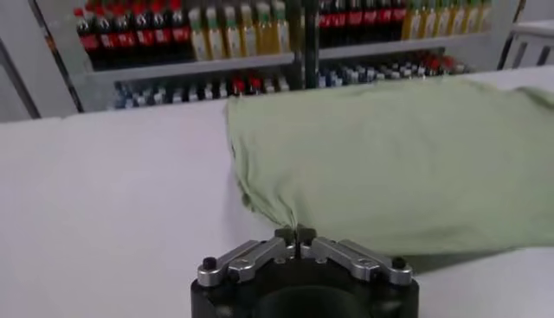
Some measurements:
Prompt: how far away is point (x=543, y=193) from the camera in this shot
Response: Around 32.6 cm

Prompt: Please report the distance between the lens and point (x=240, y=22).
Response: Around 122.3 cm

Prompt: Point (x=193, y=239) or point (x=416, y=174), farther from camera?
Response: Point (x=416, y=174)

